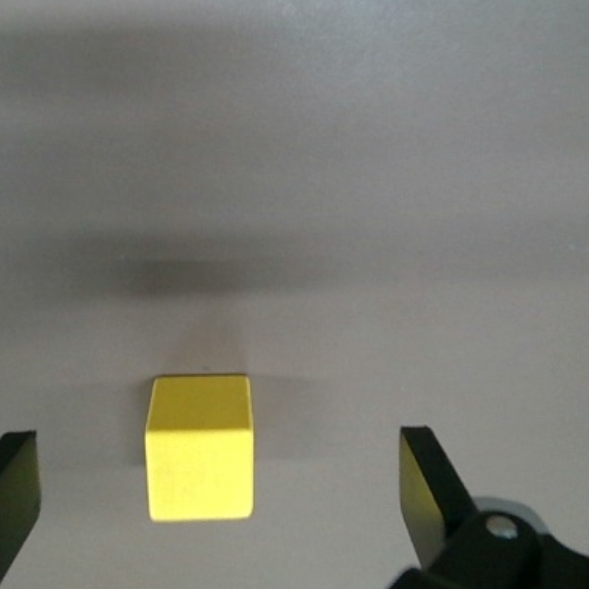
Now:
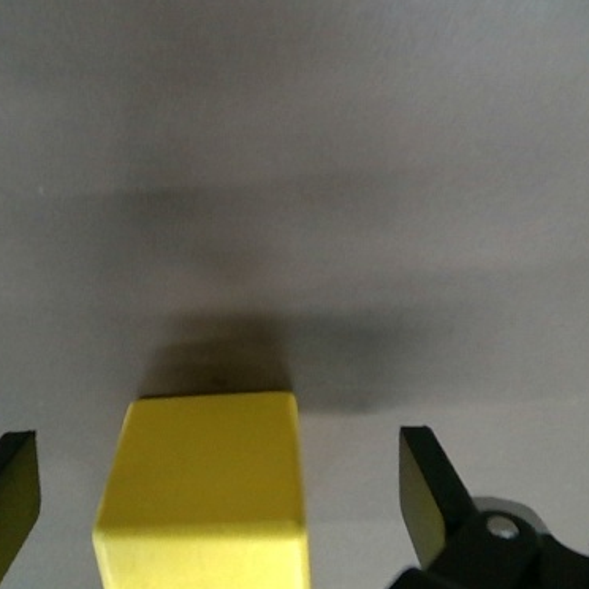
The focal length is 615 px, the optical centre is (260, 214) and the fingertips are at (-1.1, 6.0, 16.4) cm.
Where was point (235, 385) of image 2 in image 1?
[216, 370]
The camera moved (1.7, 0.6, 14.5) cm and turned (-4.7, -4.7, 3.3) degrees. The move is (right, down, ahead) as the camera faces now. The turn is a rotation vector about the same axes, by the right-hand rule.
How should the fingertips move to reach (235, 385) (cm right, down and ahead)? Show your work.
Match in image 1: (216, 370)
Lens distortion: small
Corrected for the turn = (216, 370) rotated by (4.7, 4.7, -3.3) degrees = (274, 318)
Parallax in y = 318 - 385 = -67 px
Pixels from centre = 318 - 214 = 104 px
Depth = (focal length × move down - pixels from centre × move ahead) / parallax = (615 × 0.6 - 104 × 14.5) / (-67) = (369 - 1508) / (-67) = -1139 / (-67) = 17.0 cm
Right of the camera = (x - centre x) × depth / focal length = (235 - 260) × 17.0 / 615 = -0.7 cm
Down from the camera = (y - centre y) × depth / focal length = (385 - 214) × 17.0 / 615 = 4.7 cm
Offset = (right, down, depth) - fingertips = (-0.7, 4.7, 17.0) - (-1.1, 6.0, 16.4) = (0.4, -1.3, 0.6) cm
Between the fingers? maybe
